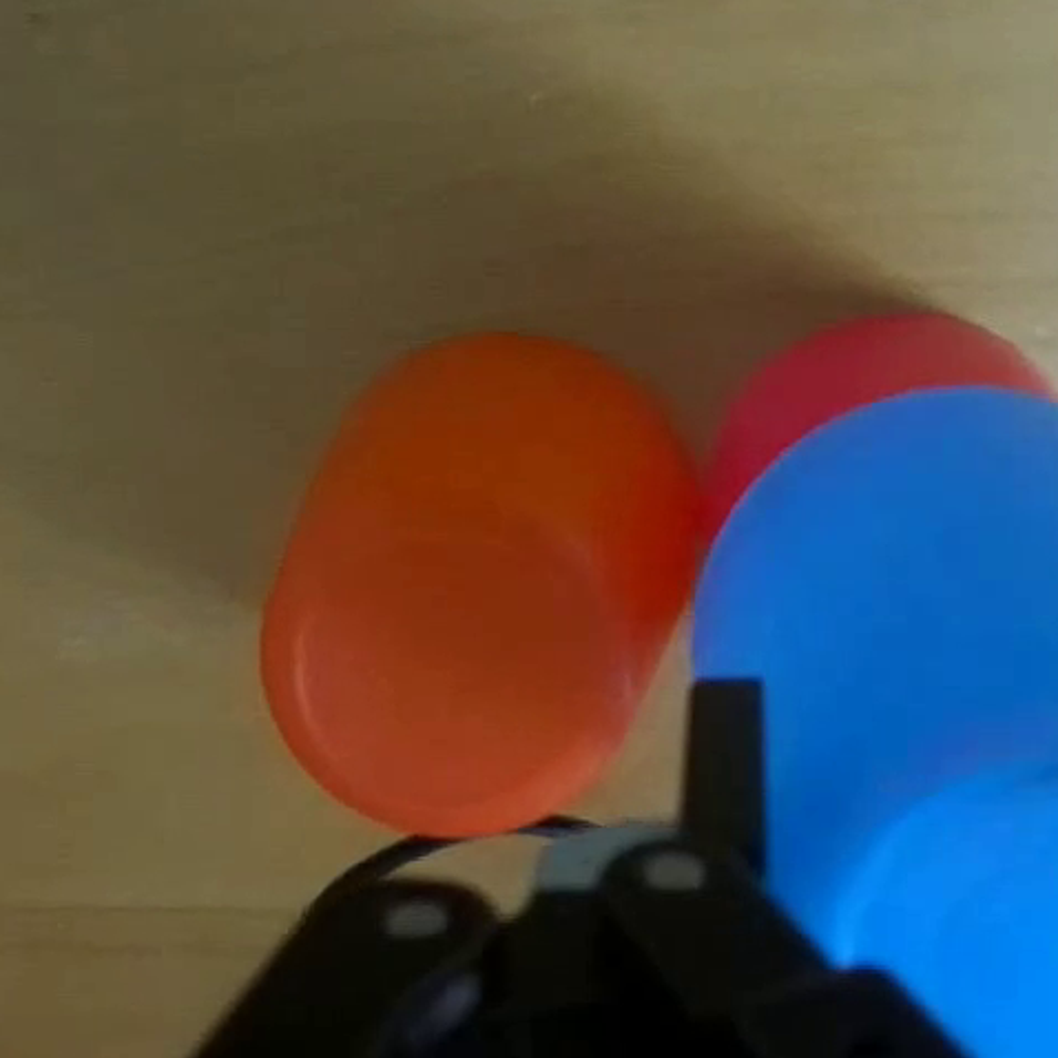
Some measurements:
If the box drawn around the orange cup at column 490, row 561 is expanded until it covers the blue plastic cup at column 1050, row 848 too, which vertical edge of the box stays where it was, the right or left one?
[a] right
[b] left
Answer:
b
After turning the image a quarter turn counterclockwise, would the blue plastic cup at column 1050, row 848 sit below or above the orange cup at column 490, row 561?
[a] below
[b] above
Answer:
b
